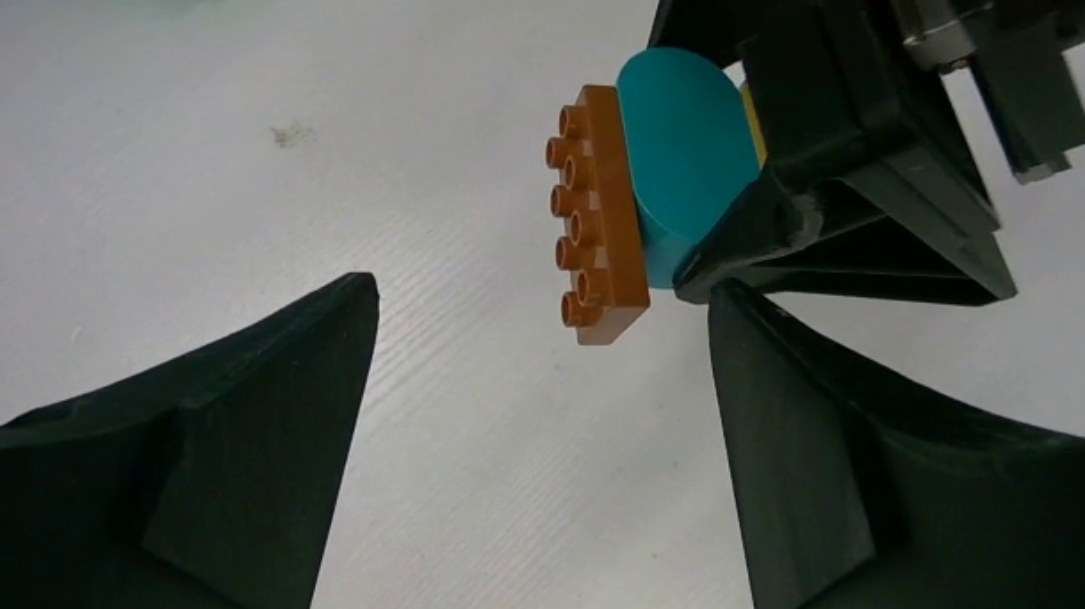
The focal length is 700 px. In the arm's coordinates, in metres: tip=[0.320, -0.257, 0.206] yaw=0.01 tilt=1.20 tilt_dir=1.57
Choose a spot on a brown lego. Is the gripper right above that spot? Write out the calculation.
Brown lego: pixel (599, 250)
Where the gripper would land: (539, 370)
Offset right in the picture ≈ 0.015 m
Offset up in the picture ≈ 0.015 m
Picture right, in the arm's axes = (cos(yaw), sin(yaw)) = (cos(0.01), sin(0.01)) = (1.000, 0.010)
Picture up, in the arm's axes = (-sin(yaw), cos(yaw)) = (-0.010, 1.000)
Move = offset right × picture right + offset up × picture up = 0.015 × (1.000, 0.010) + 0.015 × (-0.010, 1.000) = (0.015, 0.015) m
New position = tip + move = (0.320, -0.257) + (0.015, 0.015) = (0.335, -0.242) m
Distance to move = √(0.015² + 0.015²) = 0.021 m
Lined up (within 0.02 m)? 0.021 ≥ 0.02, so no
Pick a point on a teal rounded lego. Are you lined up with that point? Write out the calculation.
Teal rounded lego: pixel (690, 146)
Where the gripper would land: (539, 370)
Offset right in the picture ≈ 0.040 m
Offset up in the picture ≈ 0.045 m
Picture right, in the arm's axes = (cos(yaw), sin(yaw)) = (cos(0.01), sin(0.01)) = (1.000, 0.010)
Picture up, in the arm's axes = (-sin(yaw), cos(yaw)) = (-0.010, 1.000)
Move = offset right × picture right + offset up × picture up = 0.040 × (1.000, 0.010) + 0.045 × (-0.010, 1.000) = (0.040, 0.045) m
New position = tip + move = (0.320, -0.257) + (0.040, 0.045) = (0.360, -0.212) m
Distance to move = √(0.040² + 0.045²) = 0.060 m
Lined up (within 0.02 m)? 0.060 ≥ 0.02, so no
